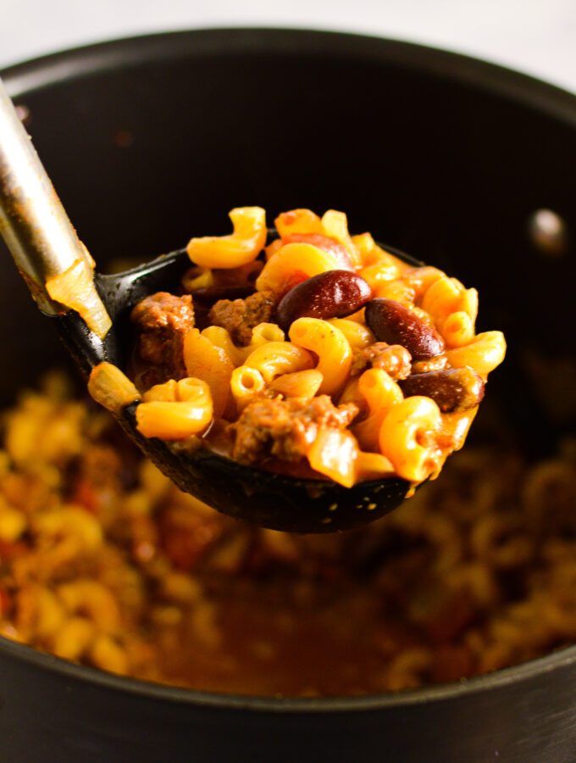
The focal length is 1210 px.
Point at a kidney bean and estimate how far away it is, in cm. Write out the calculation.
Pixel: (324, 297)
Endpoints: (276, 311), (368, 284)
Size in pixels = sqrt((368 - 276)^2 + (311 - 284)^2) = 96 px
Real size ≈ 2.1 cm
Distance from the camera = focal length * real size / size in pixels = 1210 * 2.1 / 96 = 26.5 cm
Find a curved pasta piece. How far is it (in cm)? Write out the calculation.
Pixel: (294, 267)
Endpoints: (256, 281), (331, 254)
Size in pixels = sqrt((331 - 256)^2 + (281 - 254)^2) = 80 px
Real size ≈ 1.8 cm
Distance from the camera = focal length * real size / size in pixels = 1210 * 1.8 / 80 = 27.2 cm
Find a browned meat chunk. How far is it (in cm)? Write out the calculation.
Pixel: (285, 427)
Endpoints: (235, 441), (357, 407)
Size in pixels = sqrt((357 - 235)^2 + (441 - 407)^2) = 127 px
Real size ≈ 2.6 cm
Distance from the camera = focal length * real size / size in pixels = 1210 * 2.6 / 127 = 24.8 cm
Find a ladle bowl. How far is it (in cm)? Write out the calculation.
Pixel: (209, 465)
Endpoints: (67, 313), (331, 531)
Size in pixels = sqrt((331 - 67)^2 + (531 - 313)^2) = 342 px
Real size ≈ 7.4 cm
Distance from the camera = focal length * real size / size in pixels = 1210 * 7.4 / 342 = 26.2 cm
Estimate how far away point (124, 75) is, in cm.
36.6
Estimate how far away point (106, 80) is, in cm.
36.5
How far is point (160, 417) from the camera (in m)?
0.25
